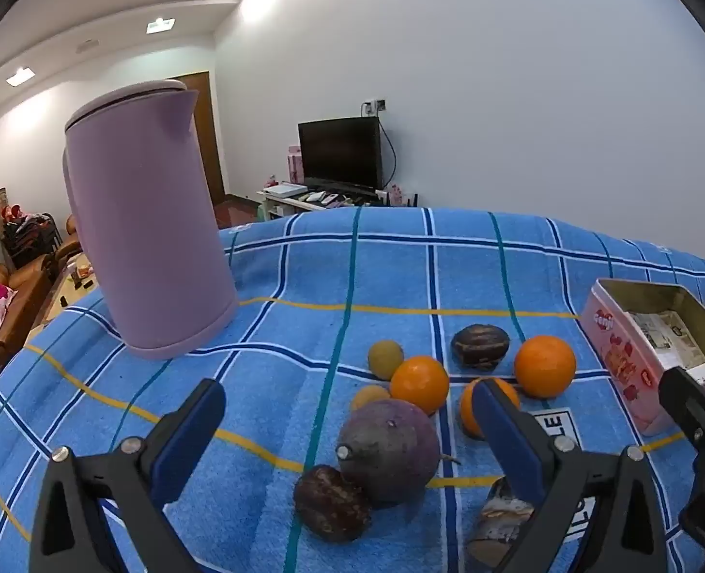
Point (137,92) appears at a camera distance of 5.3 inches.
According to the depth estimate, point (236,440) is 5.6 inches from the camera.
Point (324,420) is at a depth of 6.6 inches.
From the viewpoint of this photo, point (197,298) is 9.0 inches away.
